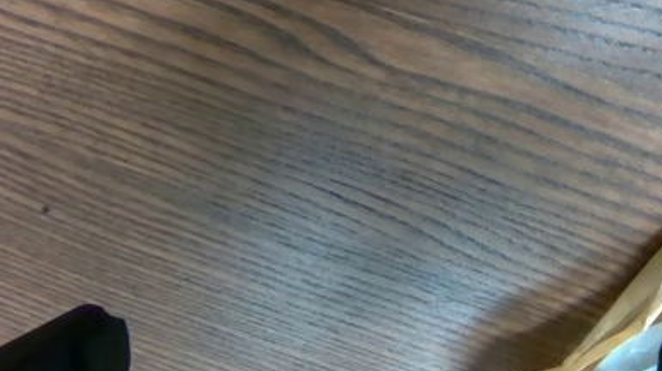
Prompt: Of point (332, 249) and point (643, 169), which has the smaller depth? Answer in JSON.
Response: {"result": "point (643, 169)"}

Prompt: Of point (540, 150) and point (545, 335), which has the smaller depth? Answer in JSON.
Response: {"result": "point (540, 150)"}

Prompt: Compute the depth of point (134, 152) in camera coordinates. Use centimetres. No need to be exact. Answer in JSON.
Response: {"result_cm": 18}

